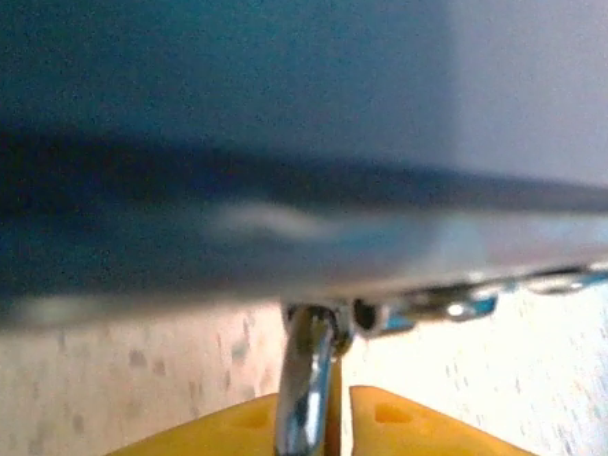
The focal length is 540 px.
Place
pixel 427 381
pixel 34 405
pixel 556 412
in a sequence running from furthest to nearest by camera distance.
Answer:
1. pixel 556 412
2. pixel 427 381
3. pixel 34 405

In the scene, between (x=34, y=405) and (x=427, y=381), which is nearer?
(x=34, y=405)

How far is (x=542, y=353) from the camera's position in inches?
7.53

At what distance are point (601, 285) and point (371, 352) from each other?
14.4cm

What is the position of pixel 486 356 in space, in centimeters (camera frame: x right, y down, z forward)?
(5.8, 4.1, 16.8)

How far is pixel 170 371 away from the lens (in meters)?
0.101

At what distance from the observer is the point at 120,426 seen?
0.095m

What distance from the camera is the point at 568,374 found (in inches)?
8.01

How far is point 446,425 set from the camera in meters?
0.075

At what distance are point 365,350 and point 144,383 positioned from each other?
0.058 metres

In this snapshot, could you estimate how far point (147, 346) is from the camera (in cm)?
9.9

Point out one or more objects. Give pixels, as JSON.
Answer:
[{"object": "padlock", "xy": [306, 401]}]

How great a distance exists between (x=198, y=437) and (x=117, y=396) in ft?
0.096

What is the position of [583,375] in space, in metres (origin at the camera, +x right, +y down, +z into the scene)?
(0.112, 0.059, 0.212)

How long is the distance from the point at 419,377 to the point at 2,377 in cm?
10.3

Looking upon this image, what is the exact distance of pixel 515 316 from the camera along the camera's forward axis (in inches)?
7.11

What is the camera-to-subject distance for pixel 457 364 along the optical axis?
0.521 feet

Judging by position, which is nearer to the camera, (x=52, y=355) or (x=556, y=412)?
(x=52, y=355)
